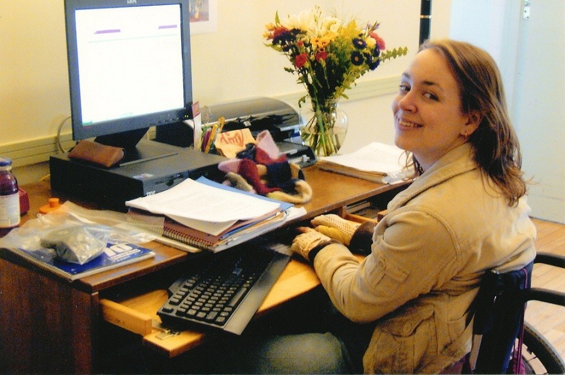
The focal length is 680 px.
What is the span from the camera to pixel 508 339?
139cm

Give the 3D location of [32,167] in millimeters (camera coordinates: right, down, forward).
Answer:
(-743, -59, 2033)

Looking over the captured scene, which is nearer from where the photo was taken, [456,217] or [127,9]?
[456,217]

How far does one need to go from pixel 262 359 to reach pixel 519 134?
3.02 meters

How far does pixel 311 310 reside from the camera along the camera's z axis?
1.94 meters

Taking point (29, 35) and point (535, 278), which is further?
point (535, 278)

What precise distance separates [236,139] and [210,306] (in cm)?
84

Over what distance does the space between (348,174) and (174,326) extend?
0.98 m

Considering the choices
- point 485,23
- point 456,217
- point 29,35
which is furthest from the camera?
point 485,23

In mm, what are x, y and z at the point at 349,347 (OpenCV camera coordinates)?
(149, 359, 1528)

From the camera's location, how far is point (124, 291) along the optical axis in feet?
4.92

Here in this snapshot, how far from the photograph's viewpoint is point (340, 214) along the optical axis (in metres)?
1.94

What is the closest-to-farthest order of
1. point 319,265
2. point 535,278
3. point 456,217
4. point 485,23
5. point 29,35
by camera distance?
point 456,217 < point 319,265 < point 29,35 < point 535,278 < point 485,23

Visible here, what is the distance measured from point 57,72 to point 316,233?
0.94 metres

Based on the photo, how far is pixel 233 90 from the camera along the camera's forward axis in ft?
8.46

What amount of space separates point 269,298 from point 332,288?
0.47ft

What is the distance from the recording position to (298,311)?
6.49 feet

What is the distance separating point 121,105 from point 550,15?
2.86 m

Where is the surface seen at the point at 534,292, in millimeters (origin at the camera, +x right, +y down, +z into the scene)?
(490, 204, 1330)

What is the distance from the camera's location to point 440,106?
1414 millimetres

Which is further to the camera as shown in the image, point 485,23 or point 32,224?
point 485,23

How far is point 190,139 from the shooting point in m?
2.09

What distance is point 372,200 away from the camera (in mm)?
2252
